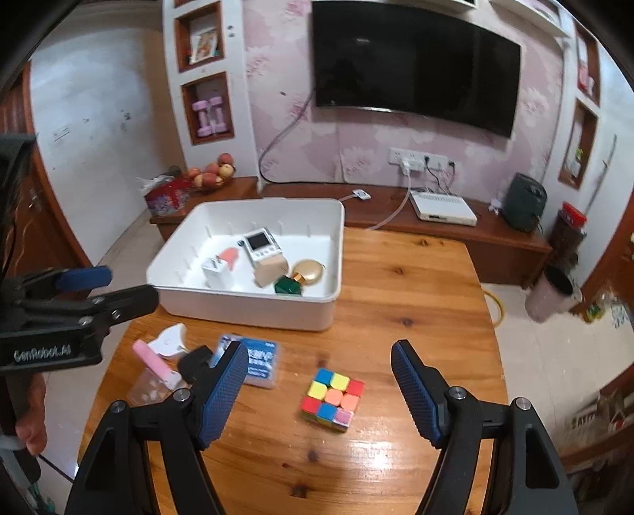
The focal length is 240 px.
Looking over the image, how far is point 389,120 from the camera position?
98.4cm

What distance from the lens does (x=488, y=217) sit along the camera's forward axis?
1068 mm

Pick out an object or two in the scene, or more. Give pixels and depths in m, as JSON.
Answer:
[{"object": "cube", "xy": [332, 398], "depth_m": 0.227}]

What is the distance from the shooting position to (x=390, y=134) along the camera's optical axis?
1.039 metres

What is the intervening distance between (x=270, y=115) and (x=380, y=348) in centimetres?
121.6

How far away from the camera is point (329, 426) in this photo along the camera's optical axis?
0.240 metres

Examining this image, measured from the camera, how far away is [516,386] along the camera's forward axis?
778mm

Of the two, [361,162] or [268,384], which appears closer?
[268,384]

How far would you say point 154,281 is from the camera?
1.089ft

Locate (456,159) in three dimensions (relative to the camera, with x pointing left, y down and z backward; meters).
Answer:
(-0.734, -0.648, -1.061)

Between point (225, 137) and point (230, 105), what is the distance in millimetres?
177

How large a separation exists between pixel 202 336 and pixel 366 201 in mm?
1021

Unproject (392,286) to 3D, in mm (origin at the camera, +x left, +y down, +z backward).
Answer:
(-119, 12, -398)

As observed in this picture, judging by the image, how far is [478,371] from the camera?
11.06 inches

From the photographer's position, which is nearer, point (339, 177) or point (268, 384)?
point (268, 384)

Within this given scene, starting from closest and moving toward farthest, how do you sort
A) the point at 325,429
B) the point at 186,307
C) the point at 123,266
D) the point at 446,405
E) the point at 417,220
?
the point at 446,405 → the point at 325,429 → the point at 186,307 → the point at 417,220 → the point at 123,266

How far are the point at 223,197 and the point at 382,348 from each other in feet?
3.250

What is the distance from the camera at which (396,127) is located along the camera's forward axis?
1.005 meters
